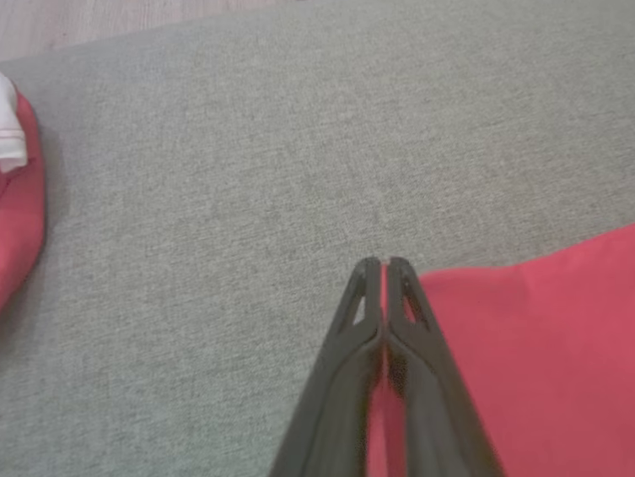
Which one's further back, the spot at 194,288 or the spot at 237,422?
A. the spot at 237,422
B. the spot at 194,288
B
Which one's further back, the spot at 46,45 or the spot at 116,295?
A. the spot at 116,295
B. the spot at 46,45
B
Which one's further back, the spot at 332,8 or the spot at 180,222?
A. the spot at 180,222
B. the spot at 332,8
B
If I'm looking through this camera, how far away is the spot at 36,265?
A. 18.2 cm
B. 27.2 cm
A
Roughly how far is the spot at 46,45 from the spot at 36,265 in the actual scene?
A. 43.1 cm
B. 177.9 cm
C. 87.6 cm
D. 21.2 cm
C
